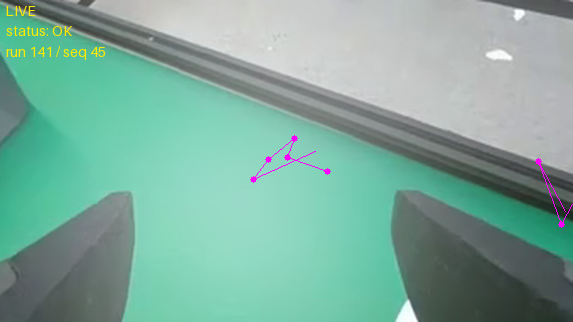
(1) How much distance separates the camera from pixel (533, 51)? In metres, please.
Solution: Around 1.47 metres.
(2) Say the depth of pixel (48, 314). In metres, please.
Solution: Around 0.06 metres.
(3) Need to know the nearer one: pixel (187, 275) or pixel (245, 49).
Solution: Pixel (187, 275).
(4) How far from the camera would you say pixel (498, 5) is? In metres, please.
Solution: Around 1.58 metres.
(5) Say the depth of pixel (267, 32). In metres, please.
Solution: Around 1.65 metres.
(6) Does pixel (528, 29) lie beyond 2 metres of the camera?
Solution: No.
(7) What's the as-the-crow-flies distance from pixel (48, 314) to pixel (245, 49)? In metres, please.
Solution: Around 1.60 metres.
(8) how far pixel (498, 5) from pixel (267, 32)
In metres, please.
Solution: Around 0.65 metres.
